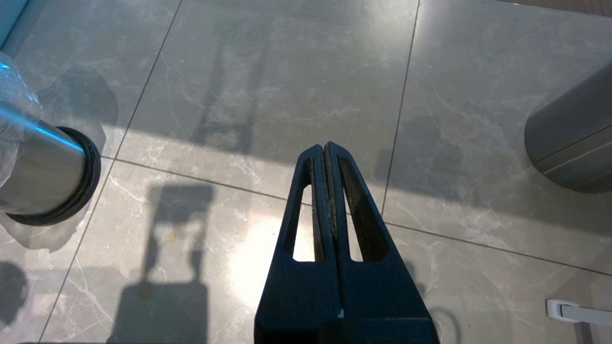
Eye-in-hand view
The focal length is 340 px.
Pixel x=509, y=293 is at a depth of 24 inches.
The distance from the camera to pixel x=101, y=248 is 26 inches.
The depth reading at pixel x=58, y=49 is 32 inches.
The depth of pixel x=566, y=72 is 29 inches.
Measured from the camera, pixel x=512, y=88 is 29 inches away.
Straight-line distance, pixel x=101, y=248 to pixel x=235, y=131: 14 inches.
